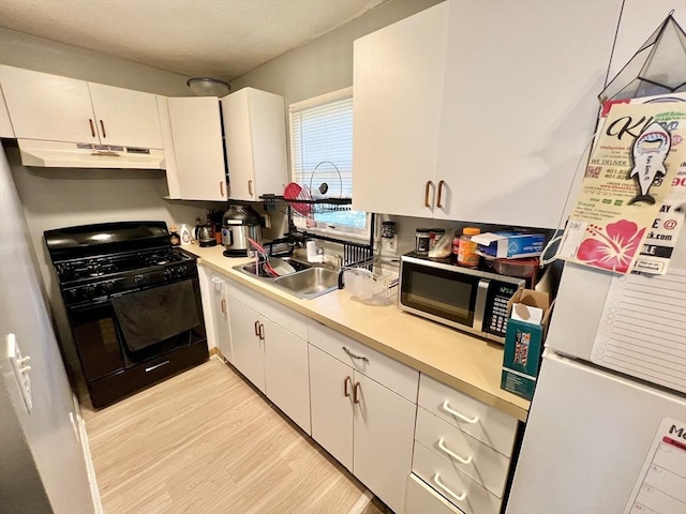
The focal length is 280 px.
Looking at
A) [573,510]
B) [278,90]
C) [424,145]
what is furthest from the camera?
[278,90]

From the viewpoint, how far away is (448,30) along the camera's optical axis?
3.22ft

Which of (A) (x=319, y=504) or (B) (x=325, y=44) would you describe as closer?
(A) (x=319, y=504)

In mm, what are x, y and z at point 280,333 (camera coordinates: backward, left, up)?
(-1597, 357, -437)

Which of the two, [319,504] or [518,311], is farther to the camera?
[319,504]

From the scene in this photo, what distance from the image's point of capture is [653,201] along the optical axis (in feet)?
1.61

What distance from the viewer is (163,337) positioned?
2.00m

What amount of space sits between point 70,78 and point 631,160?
9.27 ft

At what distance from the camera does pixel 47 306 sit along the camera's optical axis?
1.94m

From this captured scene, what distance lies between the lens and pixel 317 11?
5.15ft

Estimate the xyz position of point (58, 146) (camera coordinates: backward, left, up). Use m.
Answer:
(-1.82, 1.84, 0.72)

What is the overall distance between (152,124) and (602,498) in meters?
3.00

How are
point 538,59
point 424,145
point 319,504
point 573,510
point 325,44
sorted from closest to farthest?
point 573,510
point 538,59
point 424,145
point 319,504
point 325,44

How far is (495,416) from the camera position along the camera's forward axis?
0.83 m

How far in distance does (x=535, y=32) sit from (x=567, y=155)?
14.7 inches

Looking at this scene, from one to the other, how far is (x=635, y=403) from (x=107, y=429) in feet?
8.27

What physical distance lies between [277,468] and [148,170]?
2.52 metres

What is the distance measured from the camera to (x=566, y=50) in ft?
2.57

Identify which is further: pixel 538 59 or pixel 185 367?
pixel 185 367

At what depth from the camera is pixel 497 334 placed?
1016 millimetres

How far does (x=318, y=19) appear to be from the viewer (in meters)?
1.65

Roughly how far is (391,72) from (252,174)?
52.0 inches

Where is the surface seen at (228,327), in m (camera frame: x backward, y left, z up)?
(-2.11, 0.86, -0.53)
